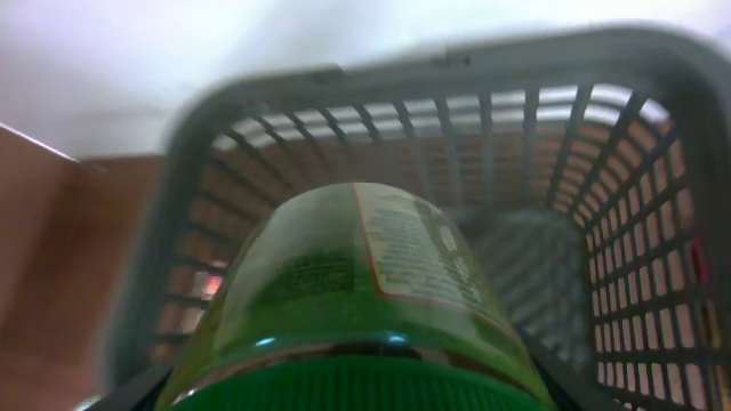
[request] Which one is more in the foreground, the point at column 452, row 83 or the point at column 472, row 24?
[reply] point at column 452, row 83
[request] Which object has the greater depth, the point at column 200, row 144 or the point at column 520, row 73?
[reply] point at column 200, row 144
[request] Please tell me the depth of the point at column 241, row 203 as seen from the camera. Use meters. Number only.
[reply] 0.40
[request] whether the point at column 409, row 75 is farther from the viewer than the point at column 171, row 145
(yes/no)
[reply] No.
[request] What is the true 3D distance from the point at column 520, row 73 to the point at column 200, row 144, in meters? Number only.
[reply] 0.30
